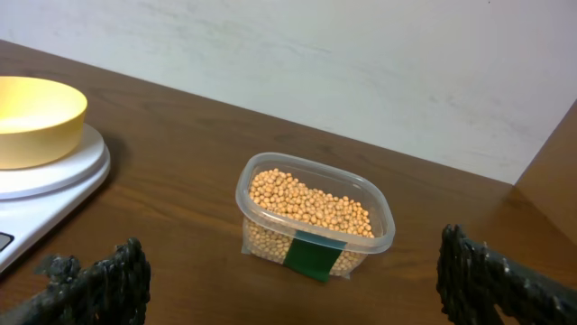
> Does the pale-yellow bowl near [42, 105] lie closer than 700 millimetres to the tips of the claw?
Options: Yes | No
Yes
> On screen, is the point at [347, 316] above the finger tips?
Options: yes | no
no
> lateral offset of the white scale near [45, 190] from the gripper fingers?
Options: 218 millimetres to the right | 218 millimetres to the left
218 millimetres to the left
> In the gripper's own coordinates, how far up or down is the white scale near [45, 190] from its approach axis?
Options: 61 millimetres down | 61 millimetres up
61 millimetres down
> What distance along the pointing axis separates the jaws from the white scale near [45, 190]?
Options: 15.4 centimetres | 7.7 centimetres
15.4 centimetres
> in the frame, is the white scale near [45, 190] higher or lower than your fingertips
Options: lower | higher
higher
